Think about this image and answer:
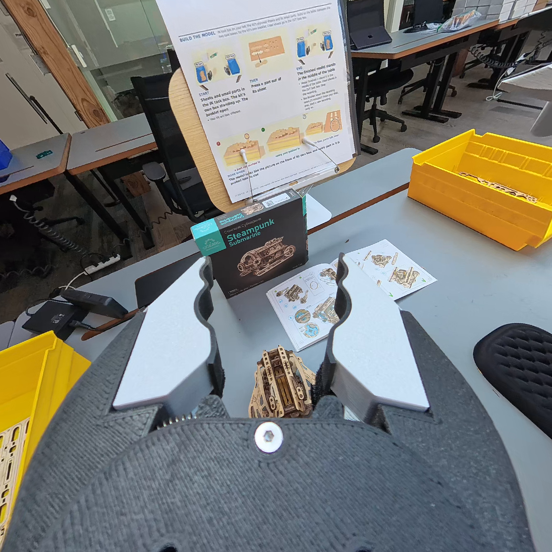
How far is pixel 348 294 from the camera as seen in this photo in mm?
98

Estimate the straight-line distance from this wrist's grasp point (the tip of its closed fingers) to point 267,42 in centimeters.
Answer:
42.5

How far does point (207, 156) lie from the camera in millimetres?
410

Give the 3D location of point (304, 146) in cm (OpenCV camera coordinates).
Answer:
(5.7, -25.7, 46.1)

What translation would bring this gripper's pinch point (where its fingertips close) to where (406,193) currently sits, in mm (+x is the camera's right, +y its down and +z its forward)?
(357, -212, 480)

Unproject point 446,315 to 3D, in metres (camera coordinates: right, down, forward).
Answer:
(0.295, 0.068, 0.400)

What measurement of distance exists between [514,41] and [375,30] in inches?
71.48

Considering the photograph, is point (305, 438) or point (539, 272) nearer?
point (305, 438)

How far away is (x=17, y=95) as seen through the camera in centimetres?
284.4

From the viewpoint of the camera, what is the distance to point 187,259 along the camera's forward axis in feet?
1.924

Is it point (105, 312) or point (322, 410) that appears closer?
point (322, 410)

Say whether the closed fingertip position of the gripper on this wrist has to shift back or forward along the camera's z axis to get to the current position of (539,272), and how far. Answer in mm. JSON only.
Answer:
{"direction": "forward", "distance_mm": 273}

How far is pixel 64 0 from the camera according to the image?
2509 mm

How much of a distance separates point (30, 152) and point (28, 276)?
99.8cm

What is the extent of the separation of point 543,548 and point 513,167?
0.685 metres

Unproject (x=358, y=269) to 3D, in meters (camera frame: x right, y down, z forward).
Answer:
(0.041, -0.003, 0.115)

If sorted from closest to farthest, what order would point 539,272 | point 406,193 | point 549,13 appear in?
point 549,13, point 539,272, point 406,193

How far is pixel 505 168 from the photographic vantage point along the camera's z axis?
561 millimetres

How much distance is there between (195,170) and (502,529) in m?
1.397

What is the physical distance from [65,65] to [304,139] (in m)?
2.399

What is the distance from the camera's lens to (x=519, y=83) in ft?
0.606

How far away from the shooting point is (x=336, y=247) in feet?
1.774

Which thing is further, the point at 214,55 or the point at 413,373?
the point at 214,55

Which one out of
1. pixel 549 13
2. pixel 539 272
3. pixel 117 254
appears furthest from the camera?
pixel 117 254

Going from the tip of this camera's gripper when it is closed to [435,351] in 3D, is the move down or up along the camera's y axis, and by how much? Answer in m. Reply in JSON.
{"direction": "down", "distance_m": 0.038}

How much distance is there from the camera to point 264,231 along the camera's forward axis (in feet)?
1.322

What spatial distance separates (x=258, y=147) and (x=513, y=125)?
334.4cm
